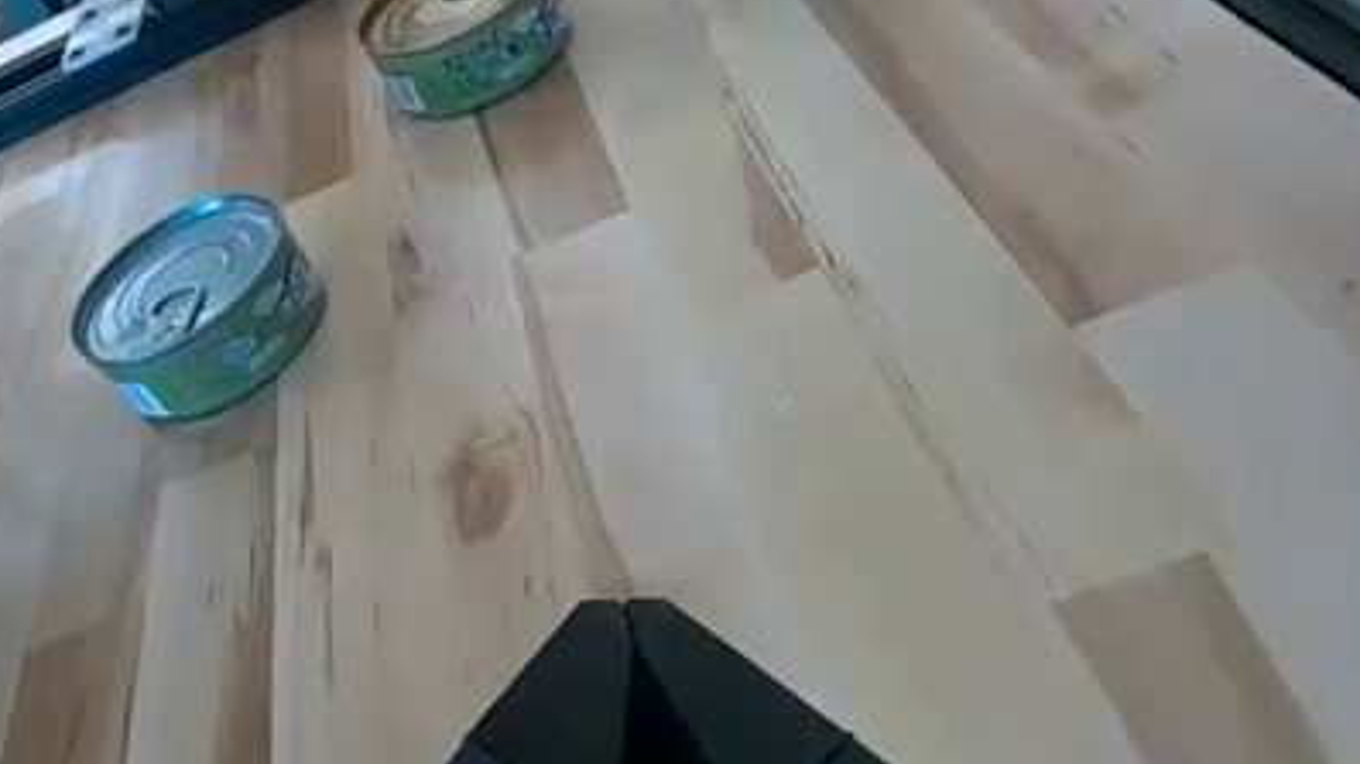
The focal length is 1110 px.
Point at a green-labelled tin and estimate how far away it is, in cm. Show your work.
Pixel: (200, 310)
Opposite edges: (104, 375), (295, 247)
Apparent size = √((295 - 104)² + (375 - 247)²) = 230 px
True size ≈ 7.7 cm
Distance from the camera = focal length · true size / apparent size = 1110 · 7.7 / 230 = 37.2 cm
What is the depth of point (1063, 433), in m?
0.250
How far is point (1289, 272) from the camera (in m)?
0.254
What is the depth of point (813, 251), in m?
0.320
